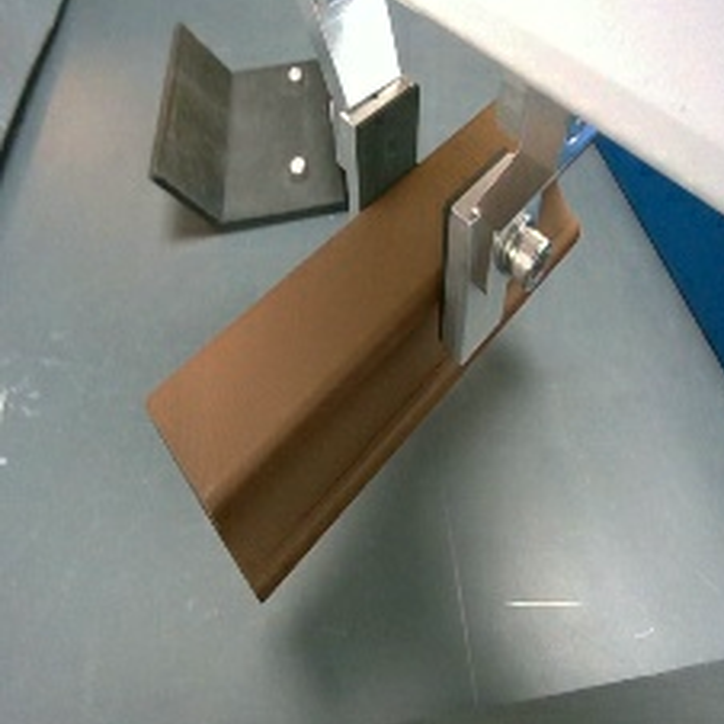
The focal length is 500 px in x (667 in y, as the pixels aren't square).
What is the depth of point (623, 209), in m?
0.284
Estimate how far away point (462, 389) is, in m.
0.236
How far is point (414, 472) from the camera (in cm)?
21.8
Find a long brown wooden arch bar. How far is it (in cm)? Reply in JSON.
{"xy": [280, 421], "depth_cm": 11.3}
